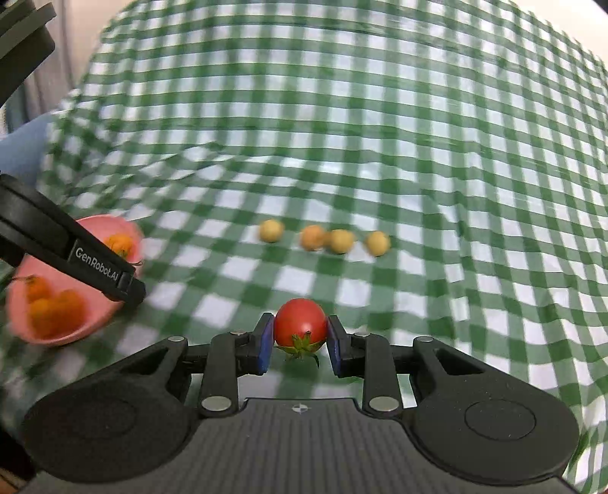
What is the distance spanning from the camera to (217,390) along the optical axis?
0.063 metres

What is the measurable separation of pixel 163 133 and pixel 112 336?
1.372 ft

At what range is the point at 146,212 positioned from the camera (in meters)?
0.356

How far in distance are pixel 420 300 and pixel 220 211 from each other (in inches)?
10.54

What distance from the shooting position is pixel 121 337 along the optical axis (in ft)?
0.715

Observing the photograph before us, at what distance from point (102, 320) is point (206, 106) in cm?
43.7

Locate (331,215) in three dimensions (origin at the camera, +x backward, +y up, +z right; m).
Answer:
(-0.352, 0.049, 0.036)

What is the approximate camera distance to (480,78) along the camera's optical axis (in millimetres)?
394

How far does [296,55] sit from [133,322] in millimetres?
509

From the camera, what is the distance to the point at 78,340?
0.205 meters

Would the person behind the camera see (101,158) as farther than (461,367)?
Yes

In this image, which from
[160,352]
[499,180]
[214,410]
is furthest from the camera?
[499,180]

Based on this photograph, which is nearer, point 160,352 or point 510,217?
point 160,352

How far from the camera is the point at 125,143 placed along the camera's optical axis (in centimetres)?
45.2

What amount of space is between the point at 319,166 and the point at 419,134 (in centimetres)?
18.6

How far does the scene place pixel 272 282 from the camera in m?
0.278

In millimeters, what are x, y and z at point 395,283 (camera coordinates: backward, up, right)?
(-278, -30, 94)

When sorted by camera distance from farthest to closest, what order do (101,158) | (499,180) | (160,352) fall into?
(101,158), (499,180), (160,352)

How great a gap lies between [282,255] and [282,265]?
13 mm

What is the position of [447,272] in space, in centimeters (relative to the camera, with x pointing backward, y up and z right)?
(-28.9, -2.0, 16.3)

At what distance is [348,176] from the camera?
0.417 meters

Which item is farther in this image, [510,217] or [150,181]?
[150,181]

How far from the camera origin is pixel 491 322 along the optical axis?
23.3 cm
